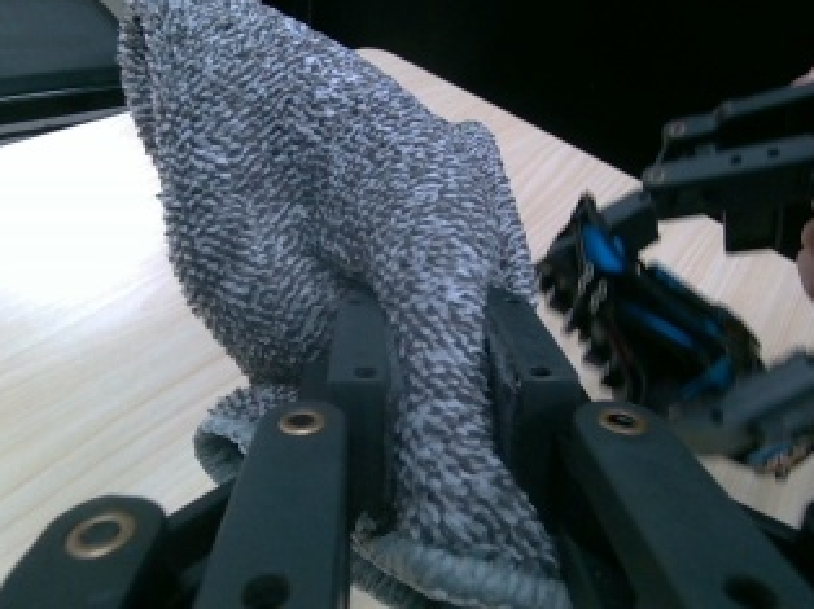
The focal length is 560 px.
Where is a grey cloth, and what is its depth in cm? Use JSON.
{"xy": [333, 190], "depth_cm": 10.8}
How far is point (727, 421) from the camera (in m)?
0.14
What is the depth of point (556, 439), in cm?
7.5
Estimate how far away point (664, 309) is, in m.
0.16
